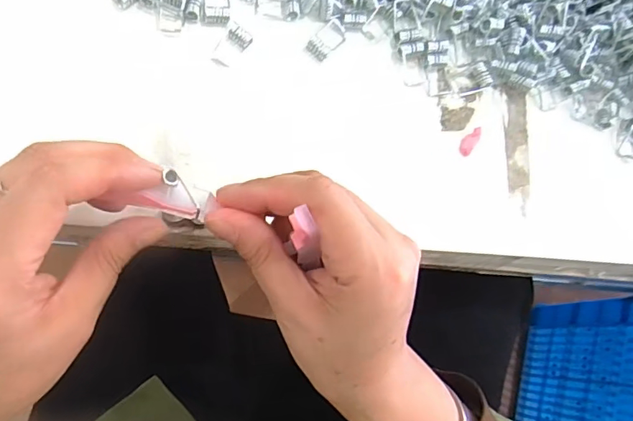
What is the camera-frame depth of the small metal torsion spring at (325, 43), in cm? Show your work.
Opposite edges: (310, 55), (342, 25)
Actual span across the view ≈ 2.4 cm
Span in the image = sqrt((342 - 310)^2 + (55 - 25)^2) = 44 px
Focal length ≈ 490 px
Depth = focal length * actual span / span in the image = 490 * 2.4 / 44 = 26.7 cm
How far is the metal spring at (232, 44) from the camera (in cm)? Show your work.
Opposite edges: (243, 26), (221, 66)
Actual span across the view ≈ 2.4 cm
Span in the image = sqrt((243 - 221)^2 + (66 - 26)^2) = 46 px
Depth = focal length * actual span / span in the image = 490 * 2.4 / 46 = 25.6 cm
